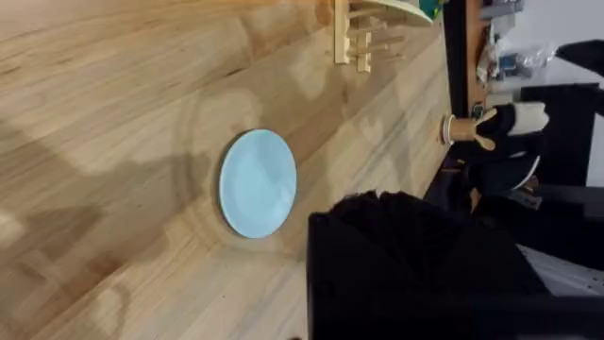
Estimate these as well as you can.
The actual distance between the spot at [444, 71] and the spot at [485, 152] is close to 877 mm.
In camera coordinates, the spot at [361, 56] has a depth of 523 mm.
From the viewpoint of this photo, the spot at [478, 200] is 2068 mm away.
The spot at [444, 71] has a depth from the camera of 907 mm.
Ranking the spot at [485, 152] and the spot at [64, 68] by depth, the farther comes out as the spot at [485, 152].
